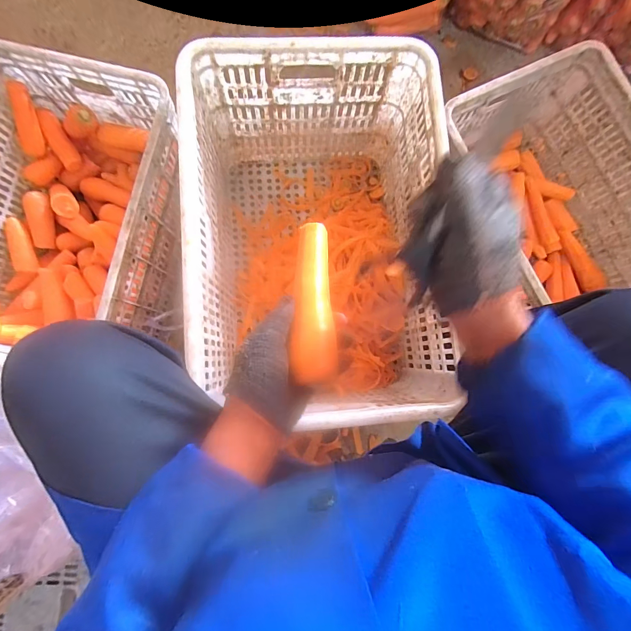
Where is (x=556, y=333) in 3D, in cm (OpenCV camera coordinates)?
(18.5, 1.4, 26.5)

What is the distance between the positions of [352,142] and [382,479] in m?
0.77

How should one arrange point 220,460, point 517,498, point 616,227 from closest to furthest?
point 517,498 < point 220,460 < point 616,227

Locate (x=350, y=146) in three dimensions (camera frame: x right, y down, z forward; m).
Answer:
(0.085, -0.411, 0.836)

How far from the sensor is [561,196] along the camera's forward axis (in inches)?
32.77

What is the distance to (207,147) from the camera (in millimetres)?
646

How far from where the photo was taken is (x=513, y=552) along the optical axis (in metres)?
0.19

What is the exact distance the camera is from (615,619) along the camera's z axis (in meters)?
0.14

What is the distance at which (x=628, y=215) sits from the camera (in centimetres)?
73.1

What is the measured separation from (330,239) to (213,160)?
0.29 meters

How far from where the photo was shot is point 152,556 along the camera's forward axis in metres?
0.26

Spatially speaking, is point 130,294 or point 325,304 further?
point 130,294

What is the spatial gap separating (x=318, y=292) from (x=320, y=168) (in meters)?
0.61

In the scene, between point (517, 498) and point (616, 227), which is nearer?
point (517, 498)

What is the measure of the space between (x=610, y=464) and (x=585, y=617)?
0.433 ft

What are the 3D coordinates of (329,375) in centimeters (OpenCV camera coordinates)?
(1.3, 5.8, 33.2)

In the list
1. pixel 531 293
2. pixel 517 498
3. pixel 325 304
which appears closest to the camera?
pixel 517 498

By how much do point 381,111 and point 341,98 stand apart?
99mm

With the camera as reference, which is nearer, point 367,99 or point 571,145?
point 367,99

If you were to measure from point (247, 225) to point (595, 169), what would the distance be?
2.597ft

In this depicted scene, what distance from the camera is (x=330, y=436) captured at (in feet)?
2.52

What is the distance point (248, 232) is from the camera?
0.82m

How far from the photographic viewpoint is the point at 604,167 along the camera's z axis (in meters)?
0.74
